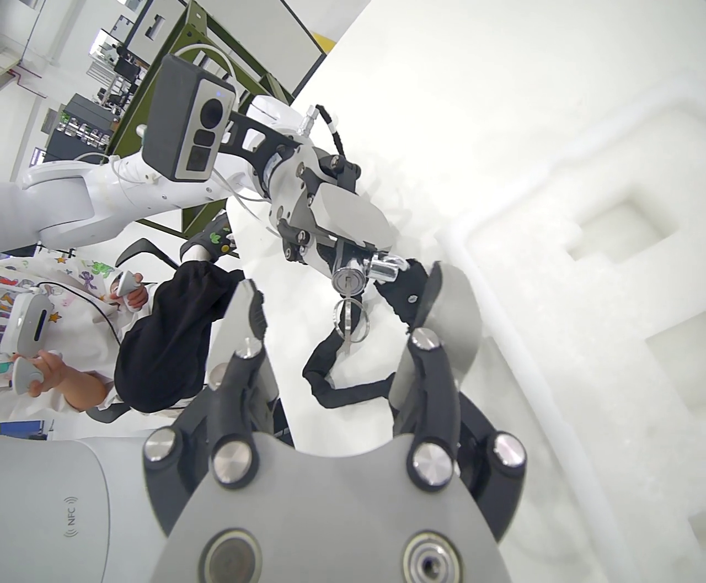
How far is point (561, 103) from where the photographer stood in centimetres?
22.1

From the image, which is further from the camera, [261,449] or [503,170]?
[503,170]

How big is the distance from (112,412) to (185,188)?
2.576 feet

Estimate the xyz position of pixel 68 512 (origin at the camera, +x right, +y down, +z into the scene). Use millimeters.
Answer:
(-274, 231, 230)

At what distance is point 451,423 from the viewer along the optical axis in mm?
64

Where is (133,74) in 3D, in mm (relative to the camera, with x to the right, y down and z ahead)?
(-3675, -3659, 4312)

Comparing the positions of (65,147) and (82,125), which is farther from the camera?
(82,125)

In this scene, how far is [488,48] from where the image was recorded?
10.82 inches

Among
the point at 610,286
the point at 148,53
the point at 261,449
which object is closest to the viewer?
the point at 261,449

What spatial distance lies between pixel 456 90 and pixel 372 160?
0.125 m

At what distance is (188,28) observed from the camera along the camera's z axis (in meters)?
0.587

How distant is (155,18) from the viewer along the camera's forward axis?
1.109 metres

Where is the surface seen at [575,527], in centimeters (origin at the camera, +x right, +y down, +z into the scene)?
(16.5, 17.3, 16.2)

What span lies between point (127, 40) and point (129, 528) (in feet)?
6.006

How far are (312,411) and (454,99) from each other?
41.0cm

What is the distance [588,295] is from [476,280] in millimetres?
71

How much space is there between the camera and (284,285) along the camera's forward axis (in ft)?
1.360

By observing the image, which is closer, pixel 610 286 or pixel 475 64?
pixel 610 286

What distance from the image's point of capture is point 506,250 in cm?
20.0

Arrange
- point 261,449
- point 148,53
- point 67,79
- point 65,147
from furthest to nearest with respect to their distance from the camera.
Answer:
point 67,79
point 65,147
point 148,53
point 261,449

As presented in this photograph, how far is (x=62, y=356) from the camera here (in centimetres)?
63.5

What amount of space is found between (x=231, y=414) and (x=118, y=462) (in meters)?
0.399

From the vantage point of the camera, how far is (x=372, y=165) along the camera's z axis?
1.144 feet
